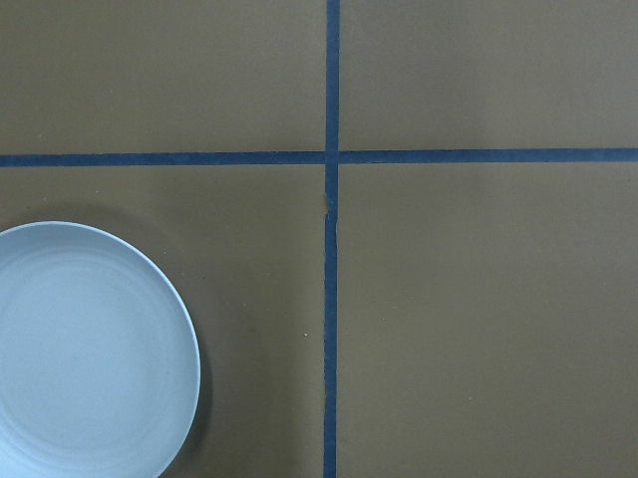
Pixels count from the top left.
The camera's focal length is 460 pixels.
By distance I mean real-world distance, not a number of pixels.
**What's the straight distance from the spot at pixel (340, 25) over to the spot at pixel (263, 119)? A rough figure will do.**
approximately 4 in

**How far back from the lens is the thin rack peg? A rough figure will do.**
no thin rack peg visible

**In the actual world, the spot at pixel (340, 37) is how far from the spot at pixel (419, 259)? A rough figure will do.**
approximately 7 in

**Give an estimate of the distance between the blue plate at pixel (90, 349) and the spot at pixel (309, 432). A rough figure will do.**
approximately 8 in

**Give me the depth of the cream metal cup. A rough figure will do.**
not in view

